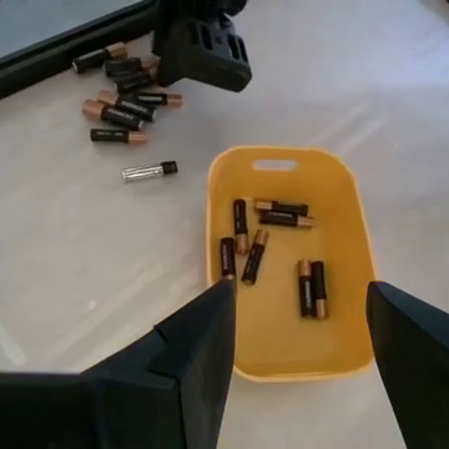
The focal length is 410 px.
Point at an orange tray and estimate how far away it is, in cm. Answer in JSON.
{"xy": [292, 348], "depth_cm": 28.3}
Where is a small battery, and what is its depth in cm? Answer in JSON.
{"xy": [228, 242], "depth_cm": 30.1}
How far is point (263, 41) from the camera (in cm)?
41.4
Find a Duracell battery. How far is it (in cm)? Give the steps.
Location: (97, 111)
Opposite edges: (82, 106), (141, 126)
Size in the image = sqrt((141 - 82)^2 + (126 - 106)^2) = 62 px
Physical size ≈ 5.0 cm
Distance from the camera = focal length * physical size / size in the image = 410 * 5.0 / 62 = 33.1 cm
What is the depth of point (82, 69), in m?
0.348
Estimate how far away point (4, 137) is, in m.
0.317
